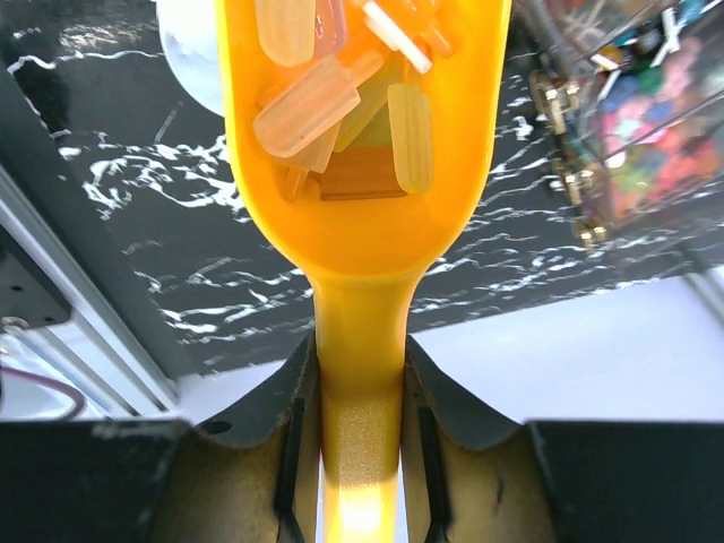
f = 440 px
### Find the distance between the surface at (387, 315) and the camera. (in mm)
Depth: 104 millimeters.

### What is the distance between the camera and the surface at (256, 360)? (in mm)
475 millimeters or so.

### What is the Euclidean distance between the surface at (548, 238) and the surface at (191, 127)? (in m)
That's roughly 0.331 meters.

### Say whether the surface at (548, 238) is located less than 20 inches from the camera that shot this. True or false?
True

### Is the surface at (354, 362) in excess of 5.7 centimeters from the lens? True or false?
True

